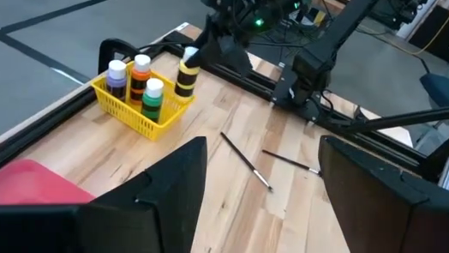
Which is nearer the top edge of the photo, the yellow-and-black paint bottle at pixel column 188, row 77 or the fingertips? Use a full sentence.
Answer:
The yellow-and-black paint bottle at pixel column 188, row 77 is closer to the top edge than the fingertips.
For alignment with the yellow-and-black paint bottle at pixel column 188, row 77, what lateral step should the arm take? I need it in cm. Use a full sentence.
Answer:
Lining my fingers up with the yellow-and-black paint bottle at pixel column 188, row 77 takes a sideways move of 10.2 cm left.
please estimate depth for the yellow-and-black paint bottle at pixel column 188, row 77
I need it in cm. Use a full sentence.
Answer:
The z-distance from the camera to the yellow-and-black paint bottle at pixel column 188, row 77 is 46.1 cm.
